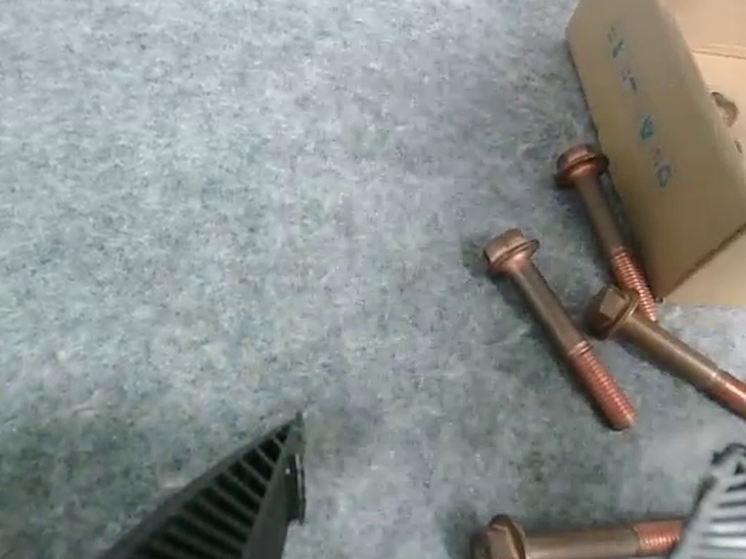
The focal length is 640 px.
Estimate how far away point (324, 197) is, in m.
0.22
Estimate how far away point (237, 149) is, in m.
0.23
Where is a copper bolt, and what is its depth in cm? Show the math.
Position in the image: (508, 252)
Edge pixels: (501, 233), (613, 427)
Apparent size = sqrt((613 - 501)**2 + (427 - 233)**2) = 224 px
Actual size ~ 7.0 cm
Depth = focal length * actual size / apparent size = 640 * 7.0 / 224 = 20.0 cm
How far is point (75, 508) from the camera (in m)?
0.16
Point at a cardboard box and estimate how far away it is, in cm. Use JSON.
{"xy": [709, 207], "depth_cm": 20.2}
